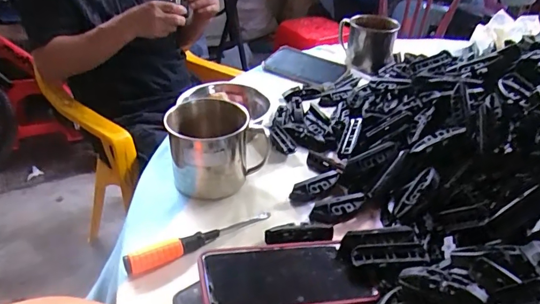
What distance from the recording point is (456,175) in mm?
472

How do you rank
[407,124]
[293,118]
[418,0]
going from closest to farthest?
[407,124], [293,118], [418,0]

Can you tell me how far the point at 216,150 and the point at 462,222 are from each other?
26.9 cm

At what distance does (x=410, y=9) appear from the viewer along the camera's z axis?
2.097 m

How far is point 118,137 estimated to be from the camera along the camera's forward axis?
1001 mm

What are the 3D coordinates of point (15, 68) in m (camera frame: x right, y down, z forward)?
(-0.973, -0.317, 1.606)

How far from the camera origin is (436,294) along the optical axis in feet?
1.140

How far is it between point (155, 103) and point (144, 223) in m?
0.730

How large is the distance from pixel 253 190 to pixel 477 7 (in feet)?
8.238

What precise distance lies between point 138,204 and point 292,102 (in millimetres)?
309

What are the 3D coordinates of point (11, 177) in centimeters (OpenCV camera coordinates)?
(-101.3, 10.1, 164.1)

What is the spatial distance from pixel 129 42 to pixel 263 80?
0.451 metres

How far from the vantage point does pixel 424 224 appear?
44.1cm

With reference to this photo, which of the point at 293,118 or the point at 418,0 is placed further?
the point at 418,0

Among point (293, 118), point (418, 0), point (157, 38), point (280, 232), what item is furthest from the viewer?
point (418, 0)

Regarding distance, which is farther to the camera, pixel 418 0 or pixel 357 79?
pixel 418 0

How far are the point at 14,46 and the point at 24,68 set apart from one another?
0.112 metres

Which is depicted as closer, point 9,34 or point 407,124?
point 407,124

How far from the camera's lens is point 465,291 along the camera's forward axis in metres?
0.338

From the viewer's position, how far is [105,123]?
102.5 cm

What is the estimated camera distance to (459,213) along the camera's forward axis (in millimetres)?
434

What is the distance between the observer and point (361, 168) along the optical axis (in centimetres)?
50.7

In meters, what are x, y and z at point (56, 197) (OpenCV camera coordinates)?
(-0.814, 0.172, 1.599)
